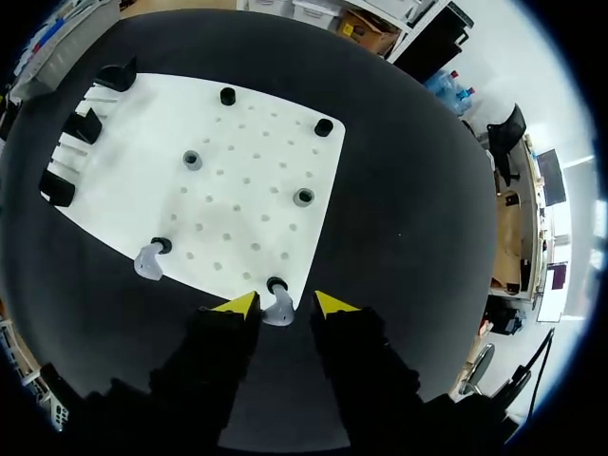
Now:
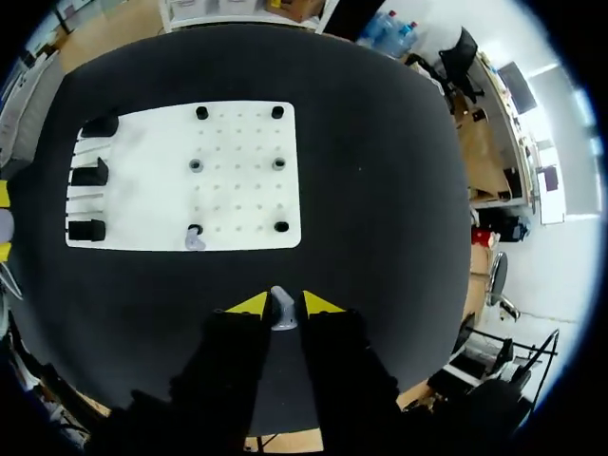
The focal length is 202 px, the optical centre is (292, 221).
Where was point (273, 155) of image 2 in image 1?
[299, 181]
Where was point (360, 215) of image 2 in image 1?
[382, 293]
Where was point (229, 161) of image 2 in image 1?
[238, 170]
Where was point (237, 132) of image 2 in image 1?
[263, 135]
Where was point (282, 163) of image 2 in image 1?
[308, 198]
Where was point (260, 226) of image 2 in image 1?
[248, 274]
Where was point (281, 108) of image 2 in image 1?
[330, 124]
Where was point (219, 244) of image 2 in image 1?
[186, 276]
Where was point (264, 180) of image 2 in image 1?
[276, 213]
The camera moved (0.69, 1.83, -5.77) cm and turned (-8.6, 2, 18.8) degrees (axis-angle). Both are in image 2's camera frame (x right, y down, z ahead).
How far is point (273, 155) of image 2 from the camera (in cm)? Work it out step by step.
Match in image 1: (299, 181)
Lens distortion: small
Corrected for the turn = (299, 181) rotated by (8.6, -2, -18.8) degrees = (273, 150)
Disparity in y = 150 − 155 = -5 px, too small to triangulate
Depth by eye ≈ 19.2 cm
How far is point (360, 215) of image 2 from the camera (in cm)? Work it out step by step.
Match in image 1: (382, 293)
Lens distortion: too large to triangulate
Depth by eye ≈ 21.9 cm
